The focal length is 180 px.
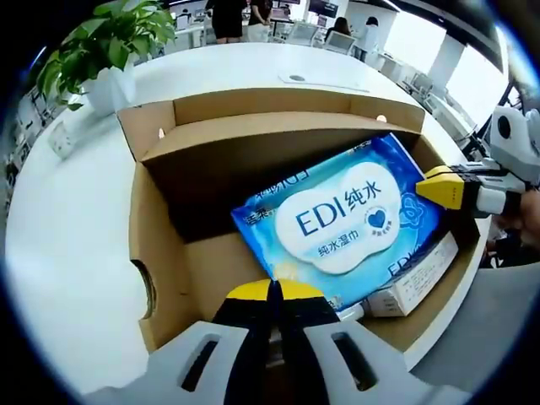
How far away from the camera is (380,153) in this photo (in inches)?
5.55

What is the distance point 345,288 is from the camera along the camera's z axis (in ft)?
0.379

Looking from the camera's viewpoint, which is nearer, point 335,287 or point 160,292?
point 160,292

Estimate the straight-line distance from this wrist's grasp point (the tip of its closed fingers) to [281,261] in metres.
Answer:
0.009

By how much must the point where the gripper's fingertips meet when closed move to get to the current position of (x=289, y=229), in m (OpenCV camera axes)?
(0.013, -0.029, 0.008)

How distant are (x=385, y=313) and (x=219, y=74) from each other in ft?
1.761

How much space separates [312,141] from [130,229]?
133 millimetres

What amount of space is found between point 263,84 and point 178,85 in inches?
8.34

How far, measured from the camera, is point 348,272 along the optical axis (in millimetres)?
116

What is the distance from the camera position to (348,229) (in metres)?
0.122

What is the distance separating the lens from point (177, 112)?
19.5 centimetres

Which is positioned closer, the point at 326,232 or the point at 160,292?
the point at 160,292

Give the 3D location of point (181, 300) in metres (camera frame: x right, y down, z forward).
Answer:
(-0.065, 0.069, 0.096)

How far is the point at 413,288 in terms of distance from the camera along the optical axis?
9.3cm

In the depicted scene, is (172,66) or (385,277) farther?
(172,66)

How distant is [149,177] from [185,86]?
360 millimetres

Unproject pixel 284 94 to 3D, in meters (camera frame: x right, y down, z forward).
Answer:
(0.013, -0.162, 0.235)

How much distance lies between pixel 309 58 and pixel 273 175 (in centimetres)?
68.2

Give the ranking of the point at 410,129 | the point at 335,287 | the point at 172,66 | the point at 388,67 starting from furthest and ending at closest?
the point at 388,67
the point at 172,66
the point at 410,129
the point at 335,287

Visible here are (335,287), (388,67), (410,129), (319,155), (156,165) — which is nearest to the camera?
(156,165)

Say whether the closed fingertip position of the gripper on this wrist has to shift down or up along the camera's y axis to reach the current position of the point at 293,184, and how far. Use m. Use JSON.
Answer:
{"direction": "up", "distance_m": 0.064}

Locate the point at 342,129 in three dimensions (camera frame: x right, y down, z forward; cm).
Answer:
(5.3, -5.7, 12.7)

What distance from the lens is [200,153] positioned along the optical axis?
0.103 metres

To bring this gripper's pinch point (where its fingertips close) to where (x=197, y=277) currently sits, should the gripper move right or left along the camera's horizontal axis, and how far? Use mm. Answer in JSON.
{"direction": "left", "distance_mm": 67}

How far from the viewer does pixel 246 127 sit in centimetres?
12.6

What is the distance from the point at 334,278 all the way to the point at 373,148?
0.388ft

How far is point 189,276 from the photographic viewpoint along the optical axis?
135 mm
